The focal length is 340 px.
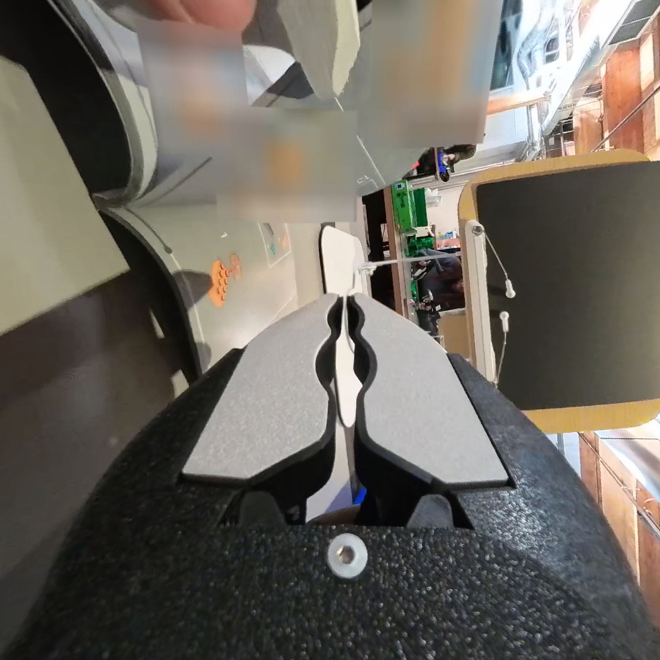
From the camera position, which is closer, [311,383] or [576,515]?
[576,515]

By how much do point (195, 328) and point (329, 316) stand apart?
0.08m

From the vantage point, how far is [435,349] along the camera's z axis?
0.10 m

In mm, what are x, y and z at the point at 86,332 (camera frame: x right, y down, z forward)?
(-91, 0, 133)

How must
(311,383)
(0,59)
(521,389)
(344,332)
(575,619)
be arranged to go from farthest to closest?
(521,389) → (344,332) → (0,59) → (311,383) → (575,619)

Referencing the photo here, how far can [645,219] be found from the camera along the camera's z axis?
38.7 cm

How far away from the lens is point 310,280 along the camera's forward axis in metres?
0.33

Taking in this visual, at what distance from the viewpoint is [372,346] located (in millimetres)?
98

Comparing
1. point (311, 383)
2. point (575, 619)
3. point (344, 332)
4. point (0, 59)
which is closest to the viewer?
point (575, 619)

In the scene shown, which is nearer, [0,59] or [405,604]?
[405,604]

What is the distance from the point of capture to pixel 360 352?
10.1 centimetres

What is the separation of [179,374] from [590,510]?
165mm

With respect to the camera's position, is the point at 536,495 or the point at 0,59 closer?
the point at 536,495

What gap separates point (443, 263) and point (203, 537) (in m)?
2.23

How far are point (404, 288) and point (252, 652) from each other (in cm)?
170.2

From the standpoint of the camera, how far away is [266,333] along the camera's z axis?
10.4cm

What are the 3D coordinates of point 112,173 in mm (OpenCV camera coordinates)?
(-91, -66, 145)

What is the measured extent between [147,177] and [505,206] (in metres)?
0.40

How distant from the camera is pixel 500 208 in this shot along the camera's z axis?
1.307ft

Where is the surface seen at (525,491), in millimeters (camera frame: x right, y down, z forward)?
(37, 30, 62)

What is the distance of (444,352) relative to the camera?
0.10 m

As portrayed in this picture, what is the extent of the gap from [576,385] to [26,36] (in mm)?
535

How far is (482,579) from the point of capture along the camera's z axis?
0.05 meters
